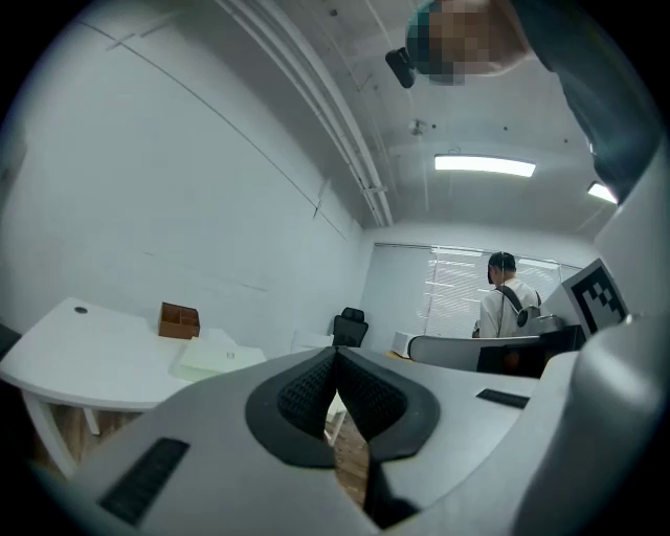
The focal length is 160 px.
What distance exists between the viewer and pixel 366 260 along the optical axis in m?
2.78

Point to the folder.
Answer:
(215, 358)

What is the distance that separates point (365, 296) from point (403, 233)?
129.8cm

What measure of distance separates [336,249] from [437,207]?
2044mm

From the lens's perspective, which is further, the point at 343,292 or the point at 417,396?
the point at 343,292

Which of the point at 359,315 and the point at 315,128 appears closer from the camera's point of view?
the point at 315,128

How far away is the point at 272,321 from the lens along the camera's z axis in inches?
58.09

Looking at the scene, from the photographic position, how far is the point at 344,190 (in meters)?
2.34

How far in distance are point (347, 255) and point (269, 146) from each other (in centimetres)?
185.7

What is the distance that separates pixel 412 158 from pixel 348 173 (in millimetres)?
1164

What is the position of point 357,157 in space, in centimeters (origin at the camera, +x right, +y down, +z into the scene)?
(26.9, -132.1, 163.1)

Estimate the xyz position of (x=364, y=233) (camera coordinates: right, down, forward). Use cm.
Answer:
(57.9, -67.8, 296.7)

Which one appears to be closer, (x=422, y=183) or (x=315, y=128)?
(x=315, y=128)

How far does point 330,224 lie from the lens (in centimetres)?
210.7

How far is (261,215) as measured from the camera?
48.96 inches

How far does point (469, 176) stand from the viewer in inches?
81.33

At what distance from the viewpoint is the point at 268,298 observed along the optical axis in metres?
1.41

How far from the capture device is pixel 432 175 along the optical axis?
7.702 feet
